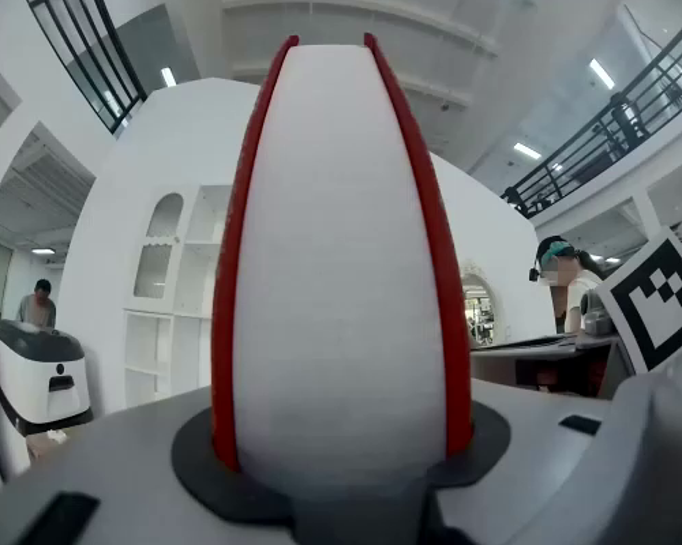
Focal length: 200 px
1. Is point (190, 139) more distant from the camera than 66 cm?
yes
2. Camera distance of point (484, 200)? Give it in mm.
Maybe 1563 mm.
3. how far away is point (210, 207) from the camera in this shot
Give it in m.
Looks like 1.029 m.
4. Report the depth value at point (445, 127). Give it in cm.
307.8 cm or so.
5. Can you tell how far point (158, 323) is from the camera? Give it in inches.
Roughly 31.3 in.
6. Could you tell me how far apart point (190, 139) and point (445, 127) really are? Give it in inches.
~155.2 in
